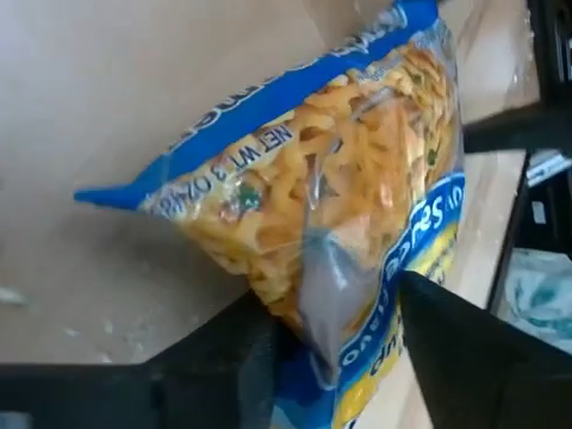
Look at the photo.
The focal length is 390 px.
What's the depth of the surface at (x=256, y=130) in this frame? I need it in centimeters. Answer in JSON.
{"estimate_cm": 9.2}
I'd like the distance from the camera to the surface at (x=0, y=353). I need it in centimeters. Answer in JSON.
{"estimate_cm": 7.6}
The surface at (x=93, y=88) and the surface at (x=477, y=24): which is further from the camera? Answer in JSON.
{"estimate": "surface at (x=477, y=24)"}
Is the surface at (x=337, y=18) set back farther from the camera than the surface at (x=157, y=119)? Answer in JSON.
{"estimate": true}
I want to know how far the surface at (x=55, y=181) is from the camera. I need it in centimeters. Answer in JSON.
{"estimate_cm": 8.1}
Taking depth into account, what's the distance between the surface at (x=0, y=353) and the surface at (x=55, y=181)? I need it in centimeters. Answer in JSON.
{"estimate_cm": 3.5}
